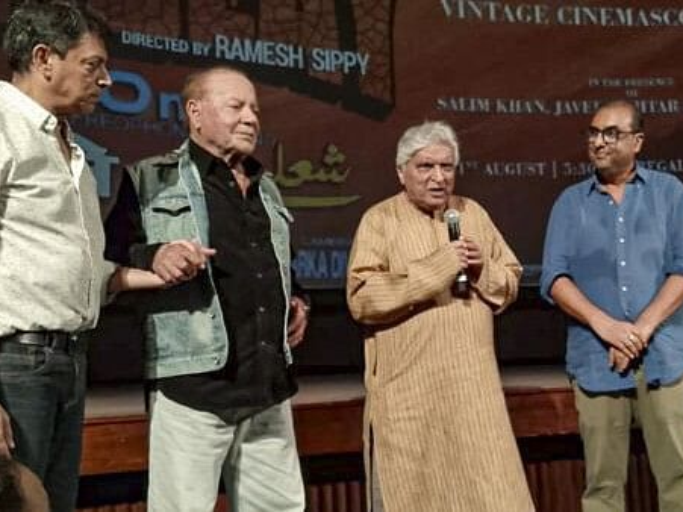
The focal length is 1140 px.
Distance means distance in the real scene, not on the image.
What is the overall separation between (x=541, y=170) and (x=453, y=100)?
44 centimetres

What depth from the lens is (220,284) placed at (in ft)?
7.22

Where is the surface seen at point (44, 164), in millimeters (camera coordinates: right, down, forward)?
(-469, -145, 1797)

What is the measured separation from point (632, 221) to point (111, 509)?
5.02ft

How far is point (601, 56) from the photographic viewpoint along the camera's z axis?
4418 millimetres

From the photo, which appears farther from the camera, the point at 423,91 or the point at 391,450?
the point at 423,91

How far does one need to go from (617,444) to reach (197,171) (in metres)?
1.32

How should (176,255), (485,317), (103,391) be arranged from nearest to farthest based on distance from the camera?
(176,255), (485,317), (103,391)

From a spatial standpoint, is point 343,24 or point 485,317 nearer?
point 485,317

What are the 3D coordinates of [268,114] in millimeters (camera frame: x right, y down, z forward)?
(-250, -487, 3919)

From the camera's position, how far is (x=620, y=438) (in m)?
2.88

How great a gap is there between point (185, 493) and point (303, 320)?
17.1 inches

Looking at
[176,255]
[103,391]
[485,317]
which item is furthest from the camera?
[103,391]

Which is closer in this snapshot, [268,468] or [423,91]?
[268,468]

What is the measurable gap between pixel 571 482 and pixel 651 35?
6.17 ft

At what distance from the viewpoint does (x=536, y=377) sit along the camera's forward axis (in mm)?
3853

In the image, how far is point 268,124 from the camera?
3923mm

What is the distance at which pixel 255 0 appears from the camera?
388 centimetres

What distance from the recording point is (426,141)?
2.67 metres

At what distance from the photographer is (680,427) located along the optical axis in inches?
112

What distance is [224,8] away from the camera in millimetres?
3830

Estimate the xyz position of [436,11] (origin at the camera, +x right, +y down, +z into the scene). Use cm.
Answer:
(35, -90, 422)

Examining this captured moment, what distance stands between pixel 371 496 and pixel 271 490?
1.97 ft
